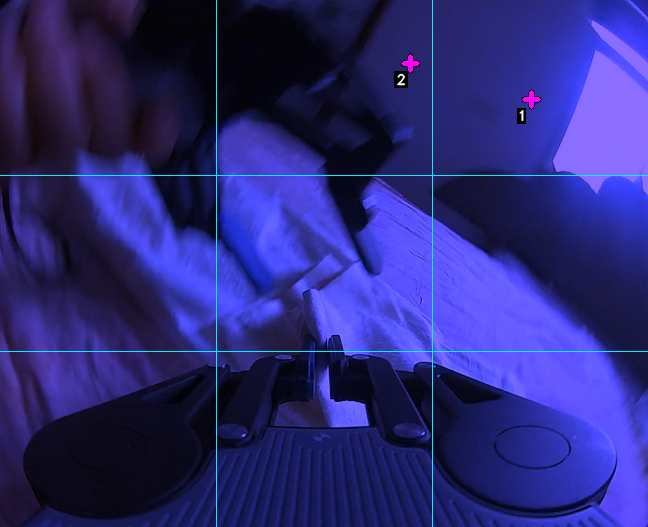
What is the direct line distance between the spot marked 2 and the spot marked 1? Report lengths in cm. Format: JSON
{"answer_cm": 63.4}
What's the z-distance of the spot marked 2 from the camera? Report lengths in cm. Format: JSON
{"answer_cm": 122.3}
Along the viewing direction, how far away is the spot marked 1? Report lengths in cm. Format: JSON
{"answer_cm": 99.9}
